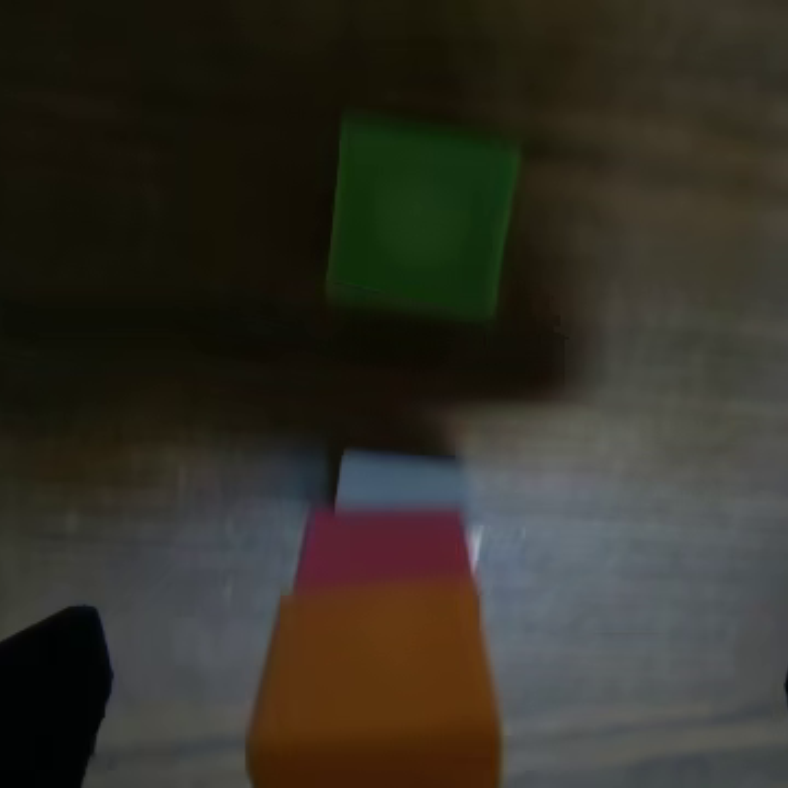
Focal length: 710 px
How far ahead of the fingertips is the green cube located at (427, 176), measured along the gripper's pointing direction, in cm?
3.4 centimeters.

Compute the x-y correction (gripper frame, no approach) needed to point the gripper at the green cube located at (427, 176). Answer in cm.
Left by 0.4 centimeters, up by 5.8 centimeters.

